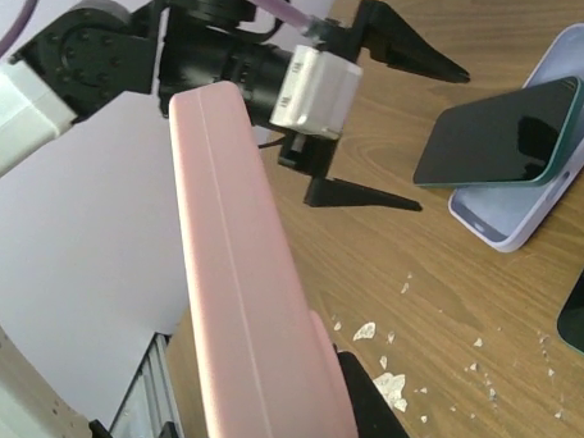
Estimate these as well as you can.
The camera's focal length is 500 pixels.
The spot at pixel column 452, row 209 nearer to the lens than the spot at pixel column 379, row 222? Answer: yes
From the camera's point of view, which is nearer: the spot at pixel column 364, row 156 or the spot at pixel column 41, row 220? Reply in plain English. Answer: Of the spot at pixel column 364, row 156 and the spot at pixel column 41, row 220, nearest the camera position is the spot at pixel column 364, row 156.
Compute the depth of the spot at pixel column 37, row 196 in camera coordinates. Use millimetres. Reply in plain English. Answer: Relative to the camera, the spot at pixel column 37, row 196 sits at a depth of 739 millimetres.
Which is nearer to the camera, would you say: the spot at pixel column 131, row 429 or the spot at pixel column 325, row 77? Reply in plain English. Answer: Between the spot at pixel column 131, row 429 and the spot at pixel column 325, row 77, the lens is nearest to the spot at pixel column 325, row 77.
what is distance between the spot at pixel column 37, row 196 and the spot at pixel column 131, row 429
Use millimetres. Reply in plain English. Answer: The distance from the spot at pixel column 37, row 196 to the spot at pixel column 131, row 429 is 393 millimetres.
